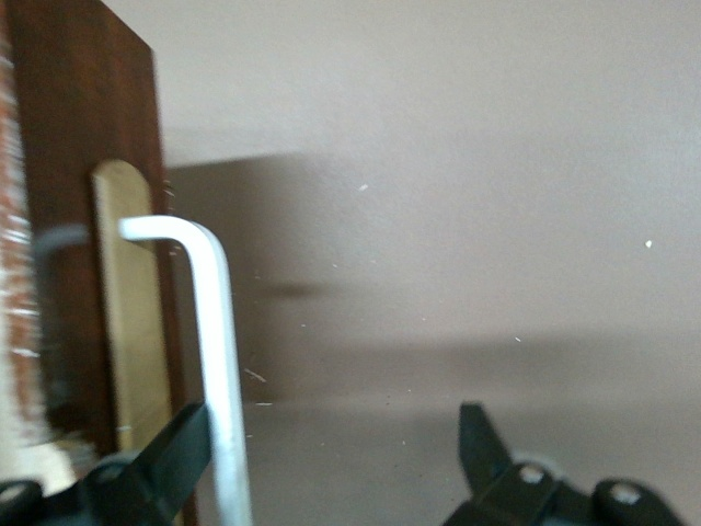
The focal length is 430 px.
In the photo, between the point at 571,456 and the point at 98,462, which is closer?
the point at 98,462

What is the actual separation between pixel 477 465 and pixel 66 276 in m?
0.141

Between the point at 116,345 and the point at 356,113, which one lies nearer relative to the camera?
the point at 116,345

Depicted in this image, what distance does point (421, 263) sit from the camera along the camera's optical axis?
0.951ft

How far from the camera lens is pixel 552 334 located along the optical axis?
28.2cm

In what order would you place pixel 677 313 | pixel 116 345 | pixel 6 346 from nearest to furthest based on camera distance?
pixel 6 346
pixel 116 345
pixel 677 313

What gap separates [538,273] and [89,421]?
0.259m

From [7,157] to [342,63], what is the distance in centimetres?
22.4

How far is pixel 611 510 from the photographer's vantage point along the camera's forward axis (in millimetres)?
94

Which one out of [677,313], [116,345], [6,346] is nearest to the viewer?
[6,346]

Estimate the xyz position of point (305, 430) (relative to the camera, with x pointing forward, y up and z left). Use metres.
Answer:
(0.301, -0.115, 0.035)

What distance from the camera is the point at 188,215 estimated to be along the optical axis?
0.999 ft

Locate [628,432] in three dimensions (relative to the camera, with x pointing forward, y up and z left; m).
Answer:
(0.279, -0.109, -0.182)

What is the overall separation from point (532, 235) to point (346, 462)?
20.3cm

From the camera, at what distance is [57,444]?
0.122 meters

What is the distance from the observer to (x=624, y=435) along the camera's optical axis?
0.279 m

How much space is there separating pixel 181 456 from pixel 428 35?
0.286 metres

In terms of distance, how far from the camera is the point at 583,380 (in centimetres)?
28.1

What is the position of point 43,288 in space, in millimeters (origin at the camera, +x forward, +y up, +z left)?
(124, -6, 92)

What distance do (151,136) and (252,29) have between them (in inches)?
6.31

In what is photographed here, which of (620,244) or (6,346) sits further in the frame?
(620,244)

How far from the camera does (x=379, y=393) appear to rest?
0.295 meters

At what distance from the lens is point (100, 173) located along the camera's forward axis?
15.0 centimetres
